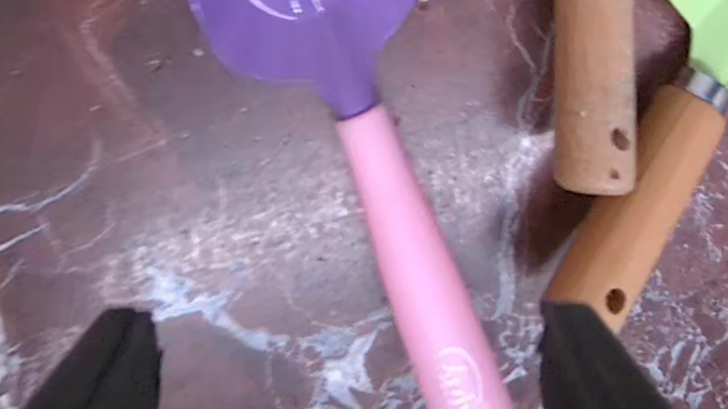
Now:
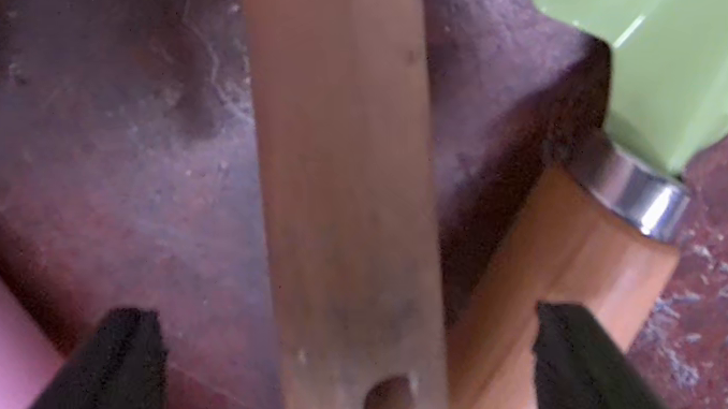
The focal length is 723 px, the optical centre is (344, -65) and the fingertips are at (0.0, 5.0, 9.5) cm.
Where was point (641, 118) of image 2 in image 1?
[706, 60]
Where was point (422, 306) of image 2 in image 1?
[630, 101]
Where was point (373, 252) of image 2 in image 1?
[617, 65]
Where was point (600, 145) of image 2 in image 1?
[688, 71]
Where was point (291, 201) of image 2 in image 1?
[582, 37]
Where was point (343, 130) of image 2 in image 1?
[606, 11]
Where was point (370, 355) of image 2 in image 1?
[614, 113]
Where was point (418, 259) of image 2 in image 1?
[629, 78]
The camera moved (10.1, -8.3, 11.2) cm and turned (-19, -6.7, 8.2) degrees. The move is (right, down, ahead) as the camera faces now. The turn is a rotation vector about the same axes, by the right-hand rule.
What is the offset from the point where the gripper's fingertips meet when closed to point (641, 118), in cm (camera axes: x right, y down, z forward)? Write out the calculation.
Match in image 1: (706, 60)
Lens distortion: small
Without the rotation = (706, 60) rotated by (19, 6.7, -8.2) degrees = (821, -245)
Parallax in y = -245 − 118 = -363 px
Pixels from centre = -245 − (-65) = -180 px
Depth = (focal length × move down − pixels from centre × move ahead) ÷ parallax = (723 × (-8.3) − (-180) × 11.2) ÷ (-363) = (-6000.9 − (-2016)) ÷ (-363) = -3984.9 ÷ (-363) = 11.0 cm
Right of the camera ≈ 4.5 cm
Down from the camera ≈ 2.6 cm
From the fingertips = (right, down, depth) − fingertips = (4.5, 2.6, 11.0) − (0.0, 5.0, 9.5) = (4.5, -2.4, 1.5) cm
Between the fingers? no
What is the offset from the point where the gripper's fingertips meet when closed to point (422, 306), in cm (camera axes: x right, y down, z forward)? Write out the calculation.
Match in image 1: (630, 101)
Lens distortion: small
Without the rotation = (630, 101) rotated by (19, 6.7, -8.2) degrees = (734, -190)
Parallax in y = -190 − 306 = -496 px
Pixels from centre = -190 − (-65) = -125 px
Depth = (focal length × move down − pixels from centre × move ahead) ÷ parallax = (723 × (-8.3) − (-125) × 11.2) ÷ (-496) = (-6000.9 − (-1400)) ÷ (-496) = -4600.9 ÷ (-496) = 9.3 cm
Right of the camera ≈ 1.0 cm
Down from the camera ≈ 4.5 cm
From the fingertips = (right, down, depth) − fingertips = (1.0, 4.5, 9.3) − (0.0, 5.0, 9.5) = (1.0, -0.5, -0.2) cm
Between the fingers? yes
